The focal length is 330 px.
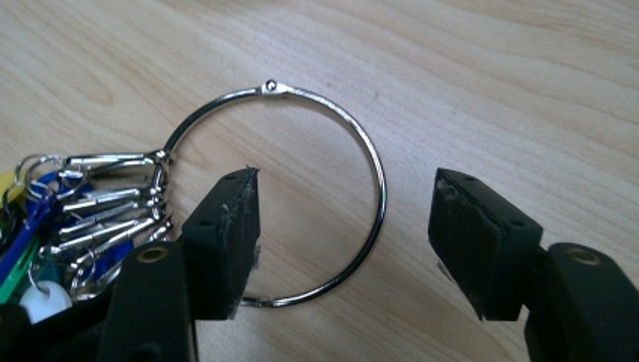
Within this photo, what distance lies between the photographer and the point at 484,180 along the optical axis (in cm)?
13.4

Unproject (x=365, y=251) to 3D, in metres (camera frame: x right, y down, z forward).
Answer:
(0.018, 0.027, 0.126)

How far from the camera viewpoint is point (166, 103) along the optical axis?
0.14 meters

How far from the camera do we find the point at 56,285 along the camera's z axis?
104mm

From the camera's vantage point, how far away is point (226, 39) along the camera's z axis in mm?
142

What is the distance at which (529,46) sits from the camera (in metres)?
0.15

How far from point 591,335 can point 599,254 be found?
1.01 inches

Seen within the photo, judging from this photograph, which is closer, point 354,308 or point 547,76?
point 354,308

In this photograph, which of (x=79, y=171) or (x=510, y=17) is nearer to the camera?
(x=79, y=171)

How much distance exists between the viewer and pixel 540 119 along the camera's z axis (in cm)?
14.0

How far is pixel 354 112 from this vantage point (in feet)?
0.45

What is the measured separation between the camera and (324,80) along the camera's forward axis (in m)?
0.14

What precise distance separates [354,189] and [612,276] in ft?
0.27

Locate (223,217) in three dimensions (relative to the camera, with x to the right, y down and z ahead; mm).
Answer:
(-21, 8, 71)

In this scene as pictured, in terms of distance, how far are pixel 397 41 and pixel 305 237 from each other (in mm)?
94

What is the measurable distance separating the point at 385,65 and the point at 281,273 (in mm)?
97
